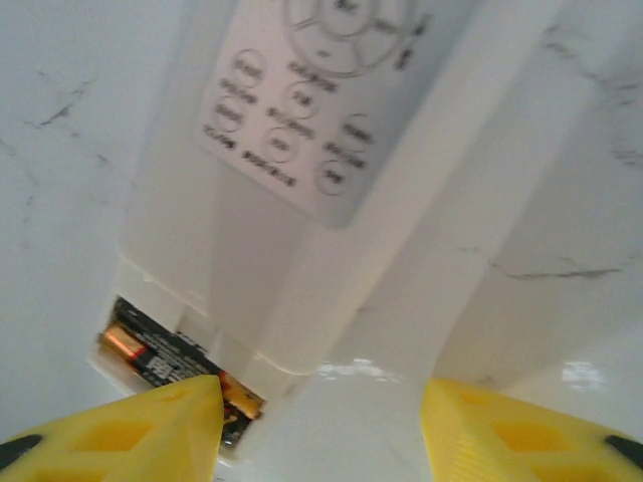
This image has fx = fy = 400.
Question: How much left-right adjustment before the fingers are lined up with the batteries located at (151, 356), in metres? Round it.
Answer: 0.04 to the left

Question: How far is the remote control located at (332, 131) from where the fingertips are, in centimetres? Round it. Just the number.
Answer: 6

